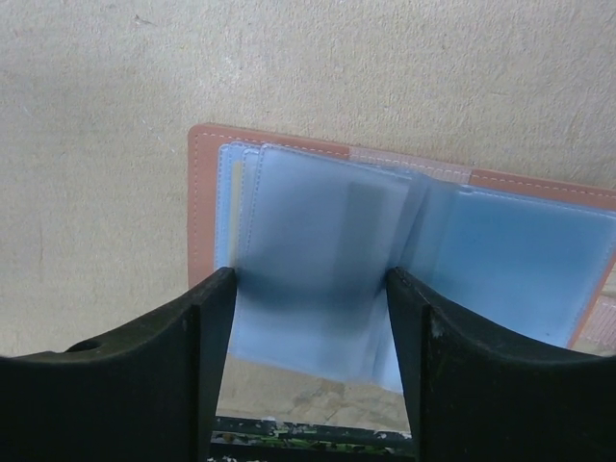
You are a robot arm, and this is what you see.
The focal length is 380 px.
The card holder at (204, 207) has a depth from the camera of 15 centimeters.
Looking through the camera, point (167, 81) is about 13 centimeters away.
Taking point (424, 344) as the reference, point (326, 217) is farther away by 3 centimeters.
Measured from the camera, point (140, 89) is 14 centimeters away.
